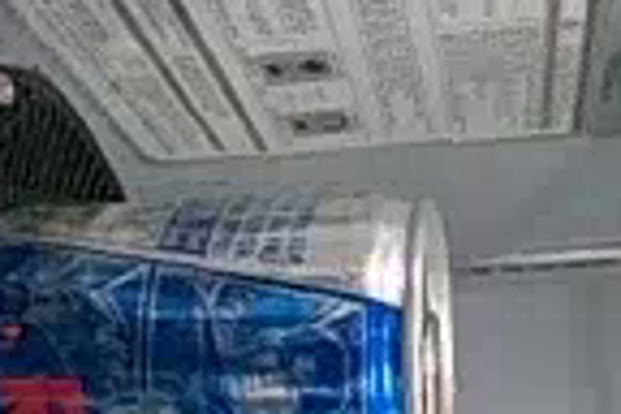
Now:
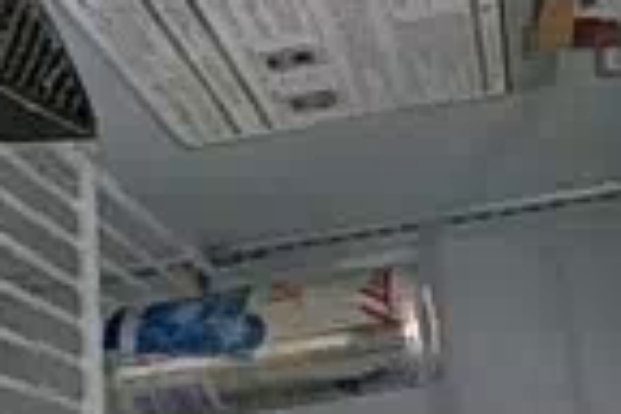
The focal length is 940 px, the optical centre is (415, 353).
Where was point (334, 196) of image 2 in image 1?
hidden
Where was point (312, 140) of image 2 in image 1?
[314, 168]
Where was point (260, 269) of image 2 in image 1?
hidden
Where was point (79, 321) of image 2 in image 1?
out of view
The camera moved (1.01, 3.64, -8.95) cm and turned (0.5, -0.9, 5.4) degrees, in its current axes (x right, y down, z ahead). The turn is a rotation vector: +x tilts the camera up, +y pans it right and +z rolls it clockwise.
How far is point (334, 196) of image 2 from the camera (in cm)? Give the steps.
Match in image 1: hidden, so can't triangulate
Estimated depth ≈ 47.6 cm
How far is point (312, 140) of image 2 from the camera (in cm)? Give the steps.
Match in image 1: (314, 168)
Lens distortion: small
Corrected for the turn = (314, 168) rotated by (-0.5, 0.9, -5.4) degrees = (313, 186)
Disparity in y = 186 - 140 = 46 px
Pixels from centre = 186 - 353 = -167 px
Depth = (focal length · move down - pixels from centre · move ahead) / disparity = (940 · 3.64 - (-167) · (-8.95)) / 46 = (3421.6 - 1494.65) / 46 = 1926.95 / 46 = 41.9 cm
